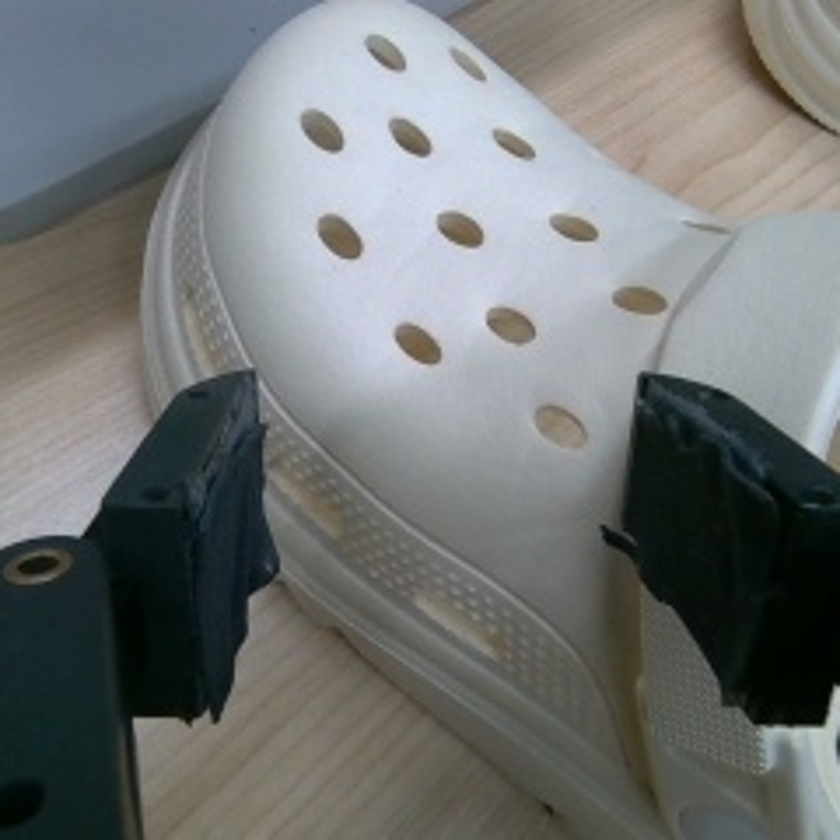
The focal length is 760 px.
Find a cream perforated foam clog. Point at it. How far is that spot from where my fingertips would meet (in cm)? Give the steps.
Where the fingertips would meet: pixel (439, 433), depth ≈ 11.2 cm
Cream perforated foam clog: pixel (414, 257), depth ≈ 13.6 cm
Forward = object depth − fingertip depth = 13.6 − 11.2 = 2.4 cm
Right of the fingertips ≈ -0.2 cm
Down from the fingertips ≈ -3.1 cm
Total distance = √(forward² + right² + down²) = √(2.4² + (-0.2)² + (-3.1)²) = 3.9 cm
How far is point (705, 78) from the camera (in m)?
0.276
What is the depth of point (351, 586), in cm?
14.7
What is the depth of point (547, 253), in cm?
13.5
